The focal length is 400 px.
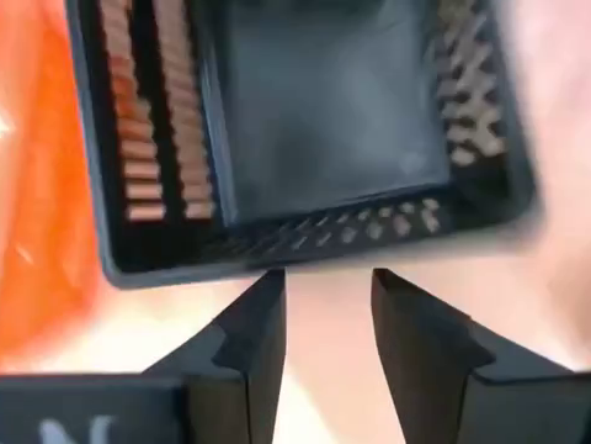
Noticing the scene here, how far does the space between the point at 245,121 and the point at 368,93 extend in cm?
4.7

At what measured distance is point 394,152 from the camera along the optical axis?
13.7 cm

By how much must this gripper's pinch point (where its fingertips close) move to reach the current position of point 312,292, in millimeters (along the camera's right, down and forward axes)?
(-5, 9, 48)

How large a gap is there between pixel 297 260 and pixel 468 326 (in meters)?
0.040

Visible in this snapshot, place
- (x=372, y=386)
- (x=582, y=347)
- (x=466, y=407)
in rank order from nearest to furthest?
1. (x=466, y=407)
2. (x=582, y=347)
3. (x=372, y=386)

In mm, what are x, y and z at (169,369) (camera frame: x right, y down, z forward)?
(-18, 21, 56)

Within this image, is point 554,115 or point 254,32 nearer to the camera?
point 554,115

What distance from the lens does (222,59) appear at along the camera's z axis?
0.511 ft

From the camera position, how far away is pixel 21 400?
1.34 inches

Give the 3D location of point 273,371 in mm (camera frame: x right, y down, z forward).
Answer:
(-4, 30, 79)

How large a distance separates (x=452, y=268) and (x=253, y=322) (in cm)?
9.1

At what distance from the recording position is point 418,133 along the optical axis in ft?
0.446

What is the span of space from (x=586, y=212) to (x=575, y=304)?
2.9cm

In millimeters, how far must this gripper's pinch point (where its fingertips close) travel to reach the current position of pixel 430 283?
49

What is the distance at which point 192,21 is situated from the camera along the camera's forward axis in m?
0.156

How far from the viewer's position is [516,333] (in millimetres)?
131

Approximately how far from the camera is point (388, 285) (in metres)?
0.095

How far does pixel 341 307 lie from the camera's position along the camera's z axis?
15.3 cm

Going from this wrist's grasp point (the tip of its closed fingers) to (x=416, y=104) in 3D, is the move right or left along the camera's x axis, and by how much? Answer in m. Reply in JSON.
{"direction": "right", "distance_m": 0.030}

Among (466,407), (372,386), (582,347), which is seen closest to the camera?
(466,407)

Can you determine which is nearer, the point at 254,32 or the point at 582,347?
the point at 582,347

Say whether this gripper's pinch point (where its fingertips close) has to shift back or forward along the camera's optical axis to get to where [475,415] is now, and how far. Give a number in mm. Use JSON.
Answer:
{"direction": "back", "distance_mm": 50}

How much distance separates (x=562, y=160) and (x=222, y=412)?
0.430ft

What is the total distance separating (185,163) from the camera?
0.420 ft

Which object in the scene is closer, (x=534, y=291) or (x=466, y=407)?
(x=466, y=407)

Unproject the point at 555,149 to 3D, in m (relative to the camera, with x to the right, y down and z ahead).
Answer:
(0.084, -0.023, 0.126)

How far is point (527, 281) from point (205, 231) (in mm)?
108
